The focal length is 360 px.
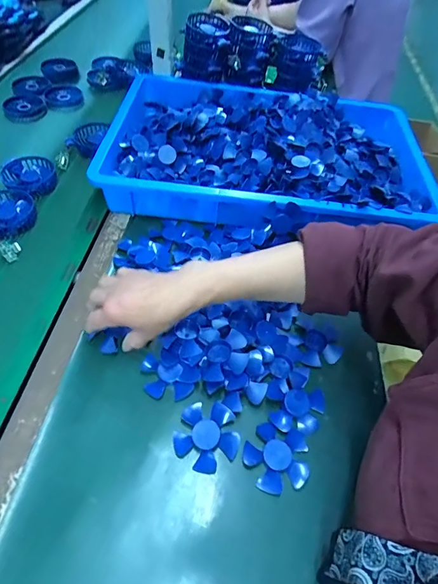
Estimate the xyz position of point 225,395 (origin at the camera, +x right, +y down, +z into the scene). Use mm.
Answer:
(7, 123, 431)

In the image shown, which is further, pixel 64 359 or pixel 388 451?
pixel 64 359

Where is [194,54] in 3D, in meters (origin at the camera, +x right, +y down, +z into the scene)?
(-0.053, -0.513, 0.781)

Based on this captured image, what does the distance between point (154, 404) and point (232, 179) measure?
1.258 ft

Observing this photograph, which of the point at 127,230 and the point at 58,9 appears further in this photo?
the point at 58,9

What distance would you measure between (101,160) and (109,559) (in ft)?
1.71

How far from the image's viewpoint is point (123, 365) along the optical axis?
0.45 metres

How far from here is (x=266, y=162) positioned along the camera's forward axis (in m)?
0.60

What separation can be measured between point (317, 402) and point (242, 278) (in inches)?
7.16

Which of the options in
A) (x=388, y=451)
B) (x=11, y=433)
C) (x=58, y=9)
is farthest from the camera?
(x=58, y=9)

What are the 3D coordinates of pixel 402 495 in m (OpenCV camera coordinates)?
(0.128, 0.142, 0.252)

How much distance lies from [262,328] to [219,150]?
0.39 m

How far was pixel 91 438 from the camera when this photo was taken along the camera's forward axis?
0.40 meters

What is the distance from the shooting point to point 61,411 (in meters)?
0.41

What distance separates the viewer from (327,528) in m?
0.36

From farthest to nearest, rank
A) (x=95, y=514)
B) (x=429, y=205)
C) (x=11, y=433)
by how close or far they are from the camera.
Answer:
(x=429, y=205) → (x=11, y=433) → (x=95, y=514)

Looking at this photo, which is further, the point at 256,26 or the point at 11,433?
the point at 256,26

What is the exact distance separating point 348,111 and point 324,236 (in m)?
0.52

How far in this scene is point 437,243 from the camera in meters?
0.32

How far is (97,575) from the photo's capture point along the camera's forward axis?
0.33 meters

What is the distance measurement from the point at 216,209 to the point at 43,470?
1.389ft

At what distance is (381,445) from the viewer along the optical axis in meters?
0.28

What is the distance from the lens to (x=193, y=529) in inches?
14.30
